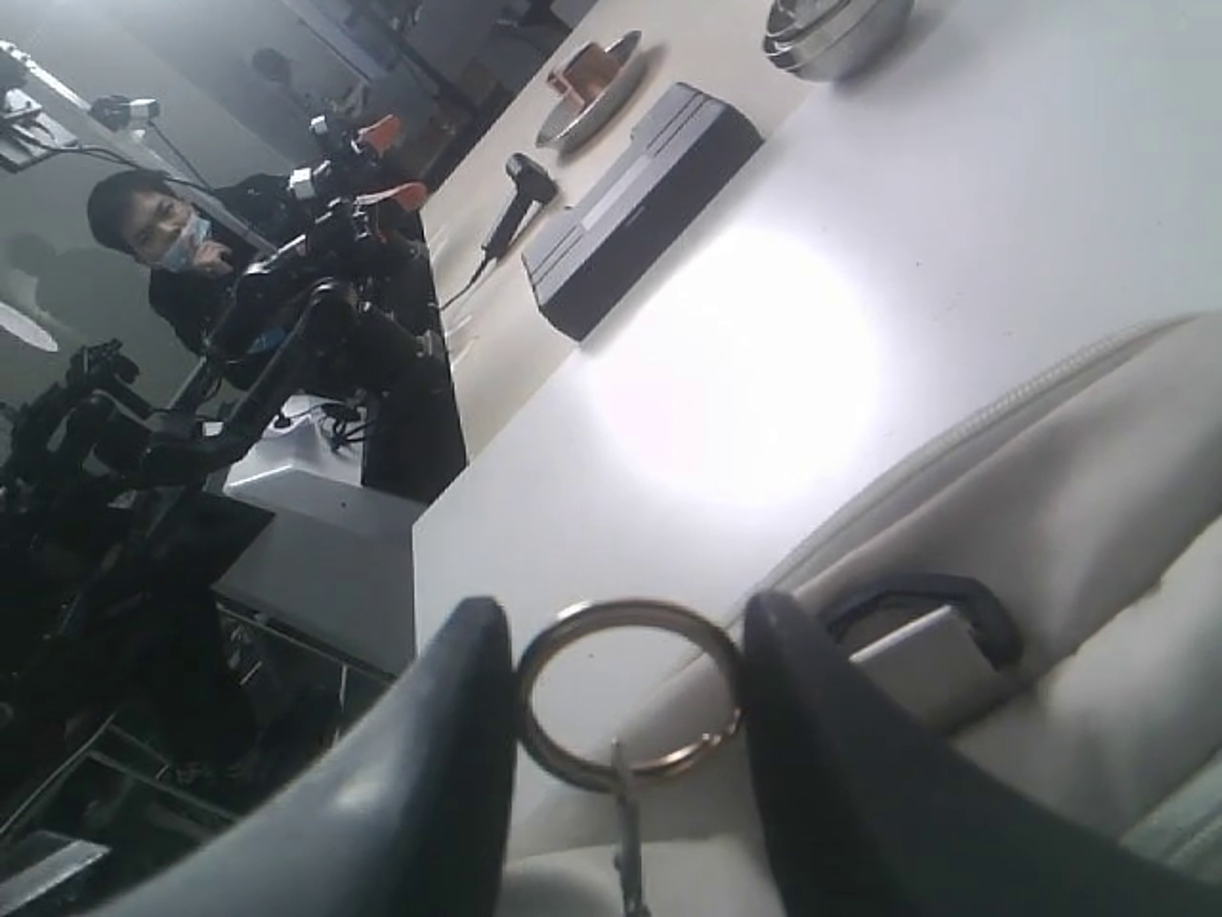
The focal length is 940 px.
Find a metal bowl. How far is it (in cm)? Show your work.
Location: (829, 29)
Endpoints: (762, 42), (888, 42)
Apparent size = 888 - 762 = 126 px
True size ≈ 11.4 cm
Distance = focal length · true size / apparent size = 940 · 11.4 / 126 = 85.0 cm
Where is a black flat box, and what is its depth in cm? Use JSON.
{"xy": [638, 201], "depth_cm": 94.3}
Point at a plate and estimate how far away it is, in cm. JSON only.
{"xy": [568, 127], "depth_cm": 157.8}
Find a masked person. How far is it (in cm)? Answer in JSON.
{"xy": [165, 220], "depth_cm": 241.1}
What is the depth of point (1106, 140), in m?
0.540
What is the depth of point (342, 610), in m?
1.544
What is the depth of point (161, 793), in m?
1.965
